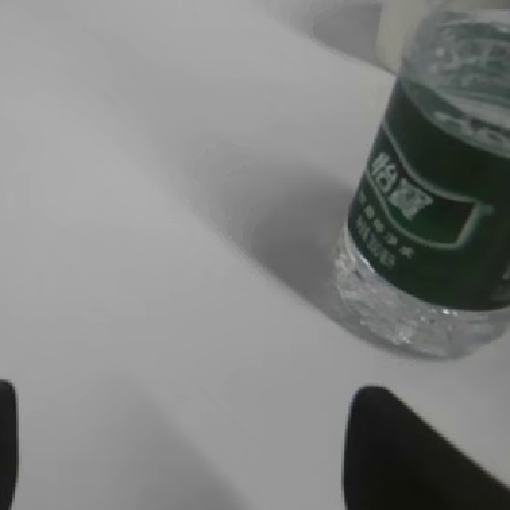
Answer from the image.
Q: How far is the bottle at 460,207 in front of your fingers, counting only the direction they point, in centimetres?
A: 5.2 cm.
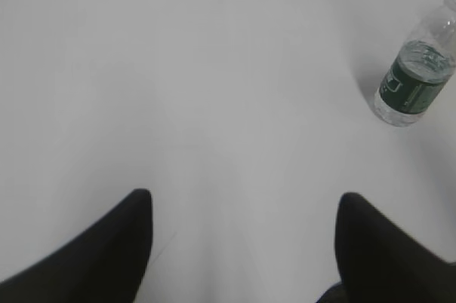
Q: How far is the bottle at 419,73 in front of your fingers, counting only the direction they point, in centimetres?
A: 26.8 cm.
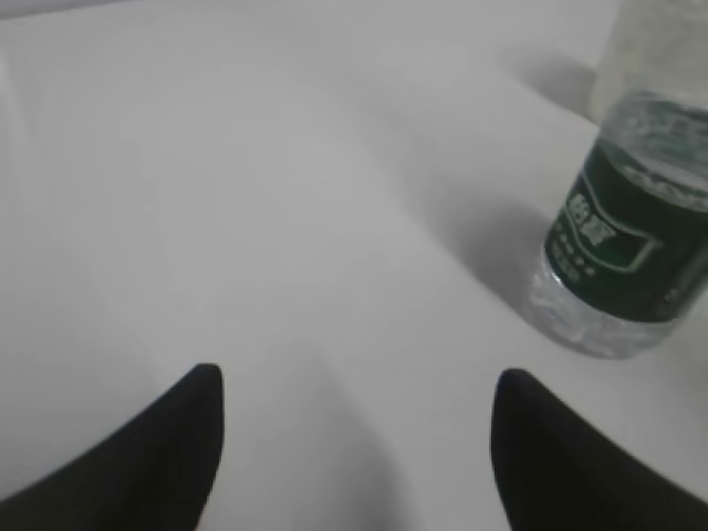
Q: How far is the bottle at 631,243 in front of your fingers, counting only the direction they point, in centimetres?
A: 6.2 cm.
